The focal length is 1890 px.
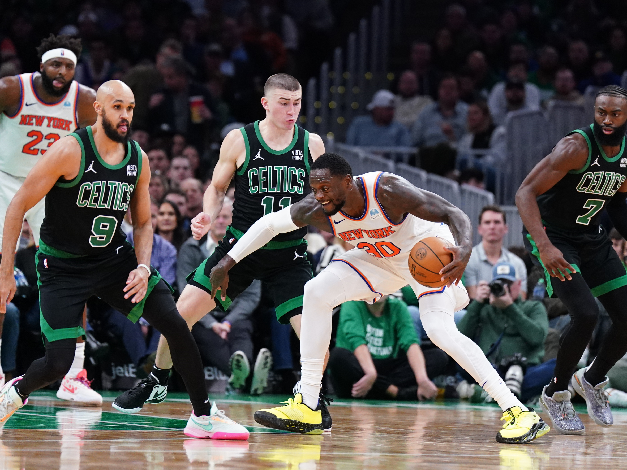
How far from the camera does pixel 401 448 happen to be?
9.88m

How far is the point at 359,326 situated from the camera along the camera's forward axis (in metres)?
17.5

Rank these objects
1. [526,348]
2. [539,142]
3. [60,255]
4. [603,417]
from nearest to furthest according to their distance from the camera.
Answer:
[60,255]
[603,417]
[526,348]
[539,142]

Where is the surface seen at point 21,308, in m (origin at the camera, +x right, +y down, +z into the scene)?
(-2.66, 0.67, 17.24)

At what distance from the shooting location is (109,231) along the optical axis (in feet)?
34.2

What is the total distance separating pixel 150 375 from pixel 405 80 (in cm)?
1640

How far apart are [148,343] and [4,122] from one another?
4.26m

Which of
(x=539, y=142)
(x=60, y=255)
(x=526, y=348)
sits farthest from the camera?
(x=539, y=142)

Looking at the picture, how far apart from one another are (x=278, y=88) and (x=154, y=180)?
26.3 feet

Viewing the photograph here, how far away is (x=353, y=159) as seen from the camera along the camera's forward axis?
77.1 ft

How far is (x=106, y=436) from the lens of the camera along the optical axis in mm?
10118

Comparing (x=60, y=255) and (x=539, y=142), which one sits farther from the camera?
(x=539, y=142)

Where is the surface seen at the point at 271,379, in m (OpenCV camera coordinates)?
(-0.40, 1.39, 18.16)

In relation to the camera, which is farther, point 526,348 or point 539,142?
point 539,142

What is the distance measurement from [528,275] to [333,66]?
434 inches

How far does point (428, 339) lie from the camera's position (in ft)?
59.8

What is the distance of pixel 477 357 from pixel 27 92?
4772mm

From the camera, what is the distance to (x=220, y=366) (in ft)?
56.8

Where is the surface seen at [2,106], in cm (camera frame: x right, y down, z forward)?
(-225, -93, 1373)

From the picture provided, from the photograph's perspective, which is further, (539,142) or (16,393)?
(539,142)

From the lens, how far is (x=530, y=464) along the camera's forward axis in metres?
8.91

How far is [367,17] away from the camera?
32994 mm

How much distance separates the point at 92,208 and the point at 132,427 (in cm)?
153
